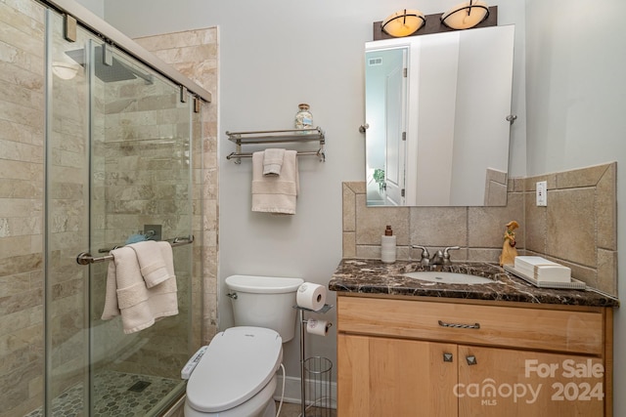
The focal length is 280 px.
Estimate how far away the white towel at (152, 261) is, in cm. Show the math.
Endpoints: (141, 241), (162, 282)
Real size ≈ 20.6 cm
Size in the image = √((162 - 141)² + (282 - 241)²) = 46 px
Depth = focal length × real size / size in the image = 280 × 20.6 / 46 = 125.4 cm
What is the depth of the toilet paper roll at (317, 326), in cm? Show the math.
Endpoints: (305, 323), (331, 326)
Real size ≈ 12.2 cm
Size in the image = √((331 - 305)² + (326 - 323)²) = 26 px
Depth = focal length × real size / size in the image = 280 × 12.2 / 26 = 131.4 cm
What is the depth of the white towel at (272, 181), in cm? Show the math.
Endpoints: (274, 148), (274, 213)
Real size ≈ 36.3 cm
Size in the image = 213 - 148 = 65 px
Depth = focal length × real size / size in the image = 280 × 36.3 / 65 = 156.4 cm
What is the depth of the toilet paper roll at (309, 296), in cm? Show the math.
Endpoints: (295, 296), (326, 296)
Real size ≈ 14.2 cm
Size in the image = 326 - 295 = 31 px
Depth = focal length × real size / size in the image = 280 × 14.2 / 31 = 128.3 cm
